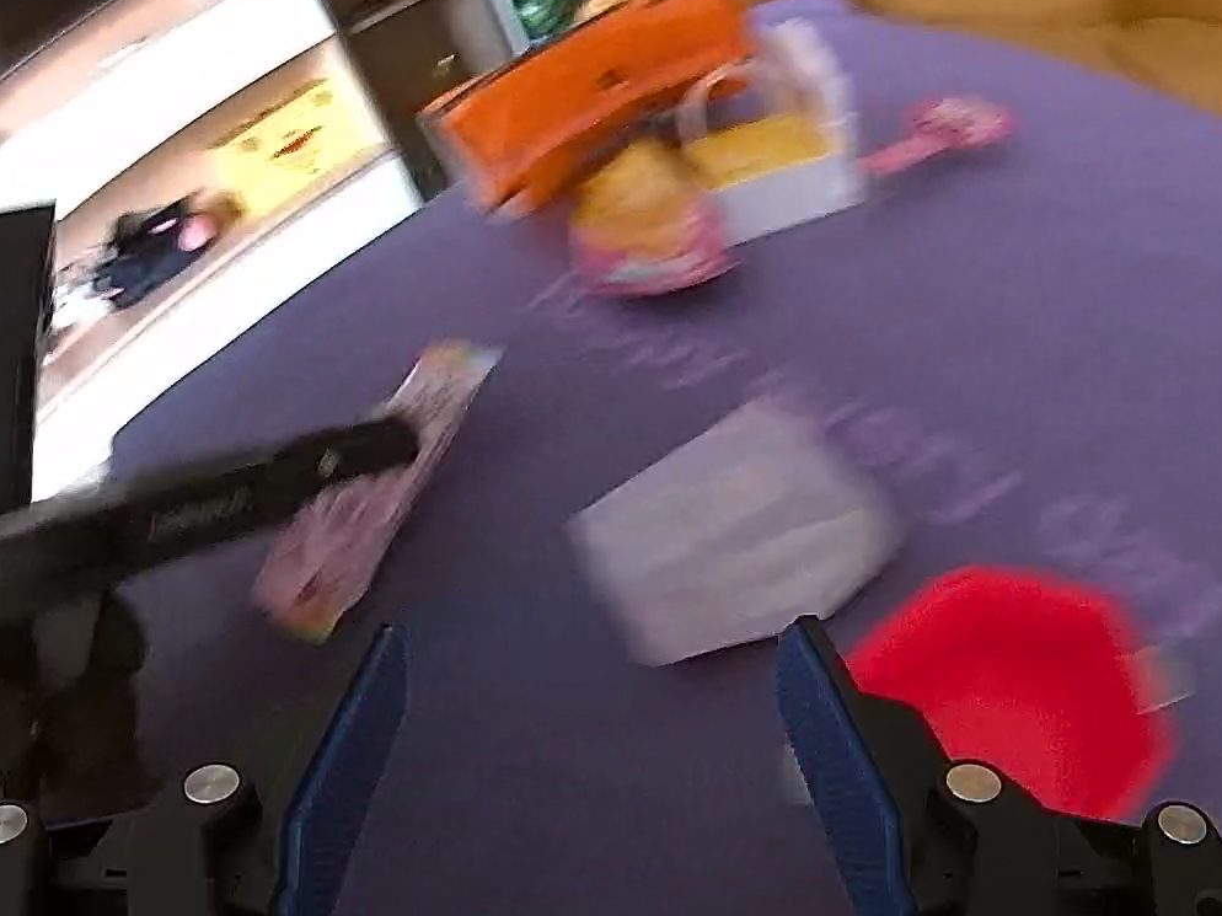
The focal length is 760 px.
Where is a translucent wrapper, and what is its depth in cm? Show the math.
Location: (738, 541)
Edges: (616, 621), (854, 465)
Span in the image = √((854 - 616)² + (621 - 465)²) = 285 px
Real span ≈ 8.4 cm
Distance = focal length × real span / span in the image = 760 × 8.4 / 285 = 22.4 cm
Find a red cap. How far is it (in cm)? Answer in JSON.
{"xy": [1008, 689], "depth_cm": 14.9}
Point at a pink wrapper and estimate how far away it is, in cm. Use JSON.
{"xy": [344, 541], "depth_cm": 25.0}
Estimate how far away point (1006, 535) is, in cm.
18.5
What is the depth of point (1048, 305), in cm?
23.4
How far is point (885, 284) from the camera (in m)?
0.268
